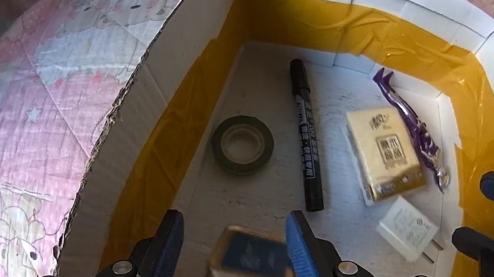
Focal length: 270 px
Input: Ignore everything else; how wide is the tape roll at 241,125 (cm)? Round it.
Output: around 5 cm
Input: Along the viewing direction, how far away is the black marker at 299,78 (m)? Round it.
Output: around 0.22 m
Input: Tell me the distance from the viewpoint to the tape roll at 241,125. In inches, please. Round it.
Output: around 8 in
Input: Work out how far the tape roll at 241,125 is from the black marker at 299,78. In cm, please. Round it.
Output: around 7 cm
